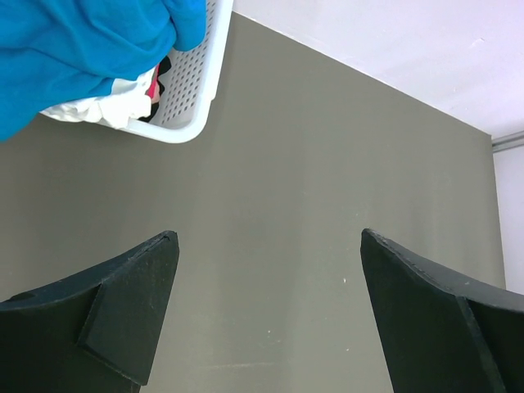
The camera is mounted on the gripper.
Is a small leftward camera yaw a good way to centre the blue t-shirt @ [66, 49]?
=> yes
Would the blue t-shirt @ [66, 49] be cut away before the middle if you cropped the photo bit by bit from its left side?
=> yes
